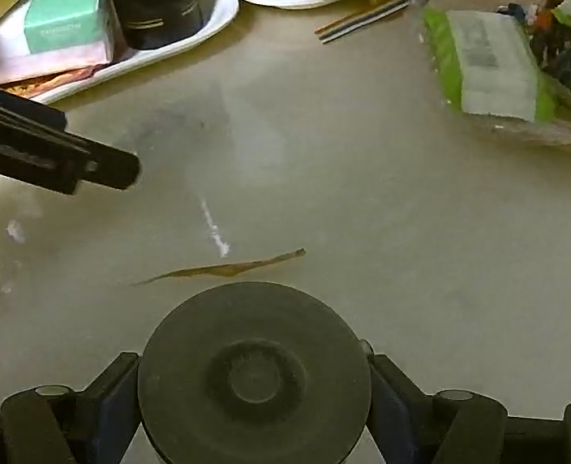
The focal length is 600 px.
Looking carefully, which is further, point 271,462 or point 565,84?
point 565,84

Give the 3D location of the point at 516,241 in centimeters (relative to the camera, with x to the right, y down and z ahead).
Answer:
(10.5, 0.4, 26.3)

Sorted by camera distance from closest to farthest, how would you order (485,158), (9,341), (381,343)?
1. (381,343)
2. (9,341)
3. (485,158)

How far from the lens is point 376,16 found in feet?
1.393

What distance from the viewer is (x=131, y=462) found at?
0.714ft

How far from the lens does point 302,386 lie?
0.115 meters

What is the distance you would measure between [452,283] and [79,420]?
0.628 ft

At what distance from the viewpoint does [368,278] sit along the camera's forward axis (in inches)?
10.33

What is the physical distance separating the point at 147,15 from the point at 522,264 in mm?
318

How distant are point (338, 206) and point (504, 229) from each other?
0.266 ft

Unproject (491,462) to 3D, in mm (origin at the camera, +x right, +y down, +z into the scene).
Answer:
(27, 30, 73)

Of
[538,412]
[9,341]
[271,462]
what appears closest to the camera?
[271,462]

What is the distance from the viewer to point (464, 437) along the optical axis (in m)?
0.080

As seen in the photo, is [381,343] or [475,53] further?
[475,53]

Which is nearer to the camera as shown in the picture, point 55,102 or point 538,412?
point 538,412

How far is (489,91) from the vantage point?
29.5cm

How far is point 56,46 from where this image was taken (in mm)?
400

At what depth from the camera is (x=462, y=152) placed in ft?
1.014

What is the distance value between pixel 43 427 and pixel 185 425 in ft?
0.119

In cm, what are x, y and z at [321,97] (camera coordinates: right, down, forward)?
(2.2, -8.1, 36.4)

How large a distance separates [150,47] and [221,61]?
6.2cm

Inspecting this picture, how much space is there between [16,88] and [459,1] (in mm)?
330

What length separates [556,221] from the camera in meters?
0.266
